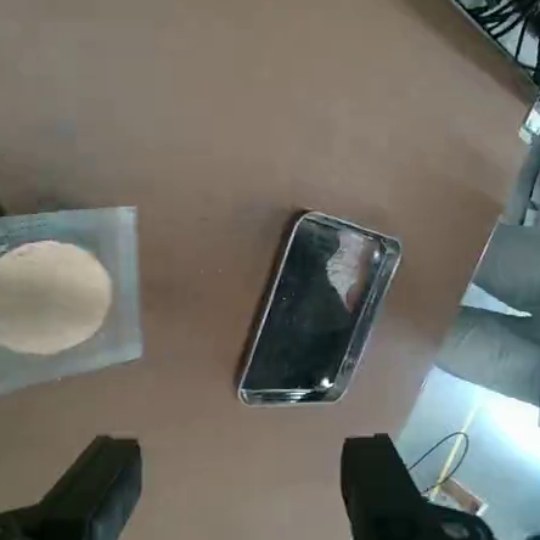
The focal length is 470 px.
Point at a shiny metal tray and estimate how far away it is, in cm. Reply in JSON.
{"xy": [332, 276], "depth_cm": 63.5}
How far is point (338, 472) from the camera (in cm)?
81.6
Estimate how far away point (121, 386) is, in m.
0.515
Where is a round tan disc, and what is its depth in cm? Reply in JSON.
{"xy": [45, 292], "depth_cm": 31.0}
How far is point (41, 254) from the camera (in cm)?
30.0
